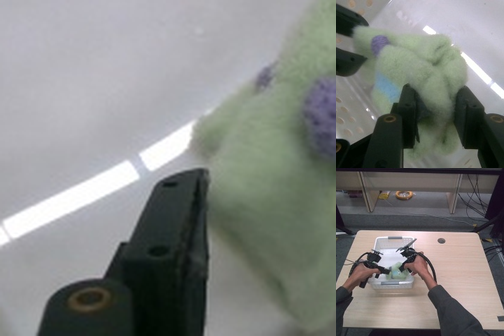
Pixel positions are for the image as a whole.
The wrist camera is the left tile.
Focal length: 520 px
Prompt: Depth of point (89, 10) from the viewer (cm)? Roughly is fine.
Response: 18 centimetres.

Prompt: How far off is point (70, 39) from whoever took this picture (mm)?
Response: 175 millimetres.

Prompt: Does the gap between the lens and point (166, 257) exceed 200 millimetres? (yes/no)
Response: No.

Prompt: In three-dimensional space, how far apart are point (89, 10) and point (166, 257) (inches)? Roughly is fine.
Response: 5 inches.

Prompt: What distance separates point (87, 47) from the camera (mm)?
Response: 174 millimetres.

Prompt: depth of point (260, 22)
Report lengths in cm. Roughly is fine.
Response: 18 centimetres.

